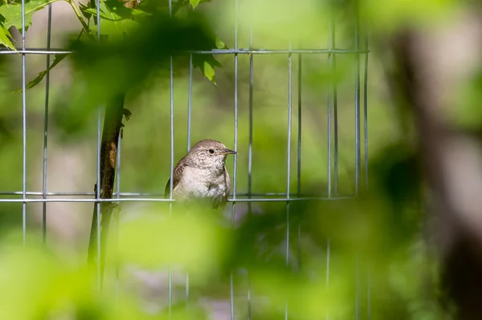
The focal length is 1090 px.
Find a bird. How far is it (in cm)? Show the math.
Position in the image: (202, 175)
Endpoints: (185, 202), (222, 143)
Apparent span = √((222 - 185)² + (202 - 143)²) = 70 px
Real span ≈ 6.5 cm
Depth = focal length · real span / apparent span = 1090 · 6.5 / 70 = 101.2 cm
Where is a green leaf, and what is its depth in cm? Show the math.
Position in the image: (43, 72)
Endpoints: (15, 92), (66, 54)
Apparent span = √((66 - 15)² + (92 - 54)²) = 64 px
Real span ≈ 4.6 cm
Depth = focal length · real span / apparent span = 1090 · 4.6 / 64 = 78.3 cm
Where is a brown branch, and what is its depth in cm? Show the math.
Position in the image: (107, 179)
Endpoints: (100, 283), (116, 95)
Apparent span = √((116 - 100)² + (283 - 95)²) = 189 px
Real span ≈ 14.5 cm
Depth = focal length · real span / apparent span = 1090 · 14.5 / 189 = 83.6 cm
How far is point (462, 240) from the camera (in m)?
0.417
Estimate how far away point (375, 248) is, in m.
0.472
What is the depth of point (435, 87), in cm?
41.6
